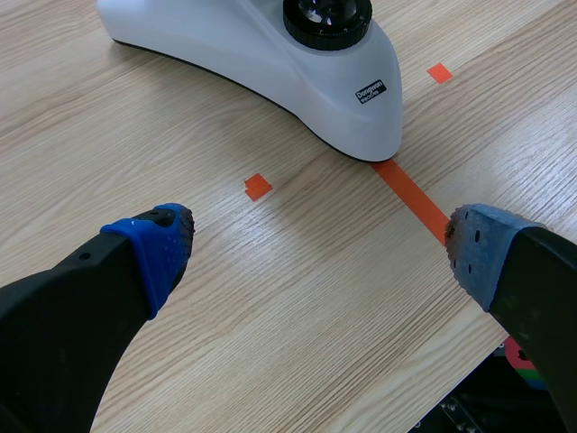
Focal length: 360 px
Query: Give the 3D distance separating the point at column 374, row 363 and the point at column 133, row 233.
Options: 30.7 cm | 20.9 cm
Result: 20.9 cm
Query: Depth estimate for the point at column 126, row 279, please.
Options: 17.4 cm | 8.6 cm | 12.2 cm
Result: 8.6 cm
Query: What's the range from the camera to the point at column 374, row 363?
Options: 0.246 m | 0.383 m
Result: 0.246 m
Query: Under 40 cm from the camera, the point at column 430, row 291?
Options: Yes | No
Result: Yes
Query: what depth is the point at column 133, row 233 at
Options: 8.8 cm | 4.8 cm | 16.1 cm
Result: 8.8 cm
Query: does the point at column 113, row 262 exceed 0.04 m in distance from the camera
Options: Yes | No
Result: Yes
